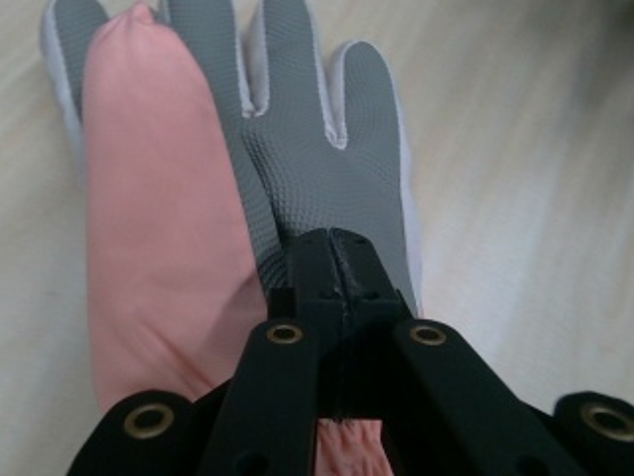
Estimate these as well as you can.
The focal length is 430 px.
How much distance lies between the spot at pixel (353,389) and the spot at pixel (533,389), point to point?
A) 6 cm
B) 10 cm
B) 10 cm
How far back from the lens is the spot at pixel (591,429)?
A) 12 cm
B) 6 cm
B) 6 cm
Which one is closer up, the spot at pixel (353,389) or the spot at pixel (533,389)?
A) the spot at pixel (353,389)
B) the spot at pixel (533,389)
A) the spot at pixel (353,389)
the depth at the spot at pixel (535,131)?
A) 5 cm
B) 9 cm
C) 19 cm
C) 19 cm
Along the viewing direction, how far away is the spot at pixel (611,288)?
A) 17 cm
B) 12 cm
A) 17 cm
Report the depth value at the spot at pixel (0,391).
A) 11 cm
B) 6 cm
A) 11 cm
How far does the spot at pixel (113,54) lie from the point of view of this shot?
A) 26 cm
B) 12 cm
B) 12 cm
